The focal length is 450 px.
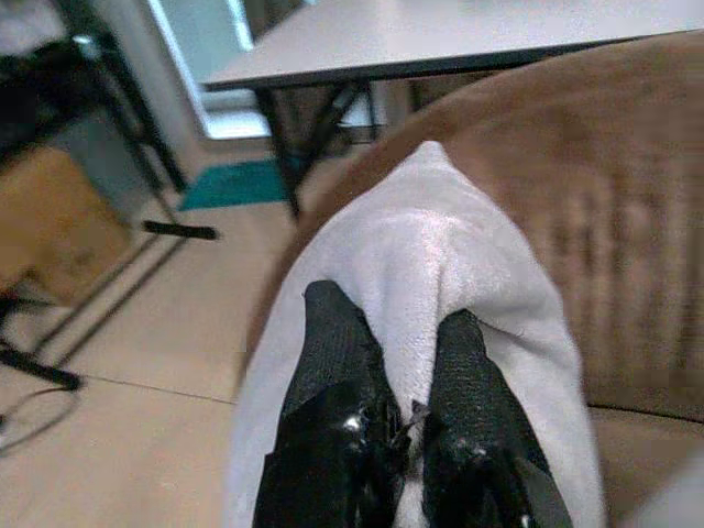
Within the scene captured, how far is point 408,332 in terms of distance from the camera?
0.211 feet

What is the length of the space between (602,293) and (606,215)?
0.077 m

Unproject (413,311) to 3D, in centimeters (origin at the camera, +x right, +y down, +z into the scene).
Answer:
(0.9, 0.7, 6.6)

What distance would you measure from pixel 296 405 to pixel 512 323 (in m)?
0.061

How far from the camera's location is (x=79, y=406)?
1.118 m

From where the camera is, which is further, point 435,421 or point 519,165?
point 519,165

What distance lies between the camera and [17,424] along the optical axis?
110.2 centimetres

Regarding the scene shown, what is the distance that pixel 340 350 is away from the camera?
65 millimetres

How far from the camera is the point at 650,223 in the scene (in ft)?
1.319

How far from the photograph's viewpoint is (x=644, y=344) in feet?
1.434

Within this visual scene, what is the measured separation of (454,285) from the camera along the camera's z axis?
71mm

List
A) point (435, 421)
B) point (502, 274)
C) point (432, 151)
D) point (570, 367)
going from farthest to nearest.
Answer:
point (432, 151) → point (570, 367) → point (502, 274) → point (435, 421)

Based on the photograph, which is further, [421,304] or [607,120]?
[607,120]

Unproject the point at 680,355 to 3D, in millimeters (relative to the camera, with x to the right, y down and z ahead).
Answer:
(318, 91, 431)

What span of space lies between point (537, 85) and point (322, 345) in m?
0.448

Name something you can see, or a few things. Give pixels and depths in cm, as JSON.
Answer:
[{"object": "pale fabric", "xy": [440, 243], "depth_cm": 7.4}]

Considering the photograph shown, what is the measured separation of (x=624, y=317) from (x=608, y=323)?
15 mm

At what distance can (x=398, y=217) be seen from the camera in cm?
8.3
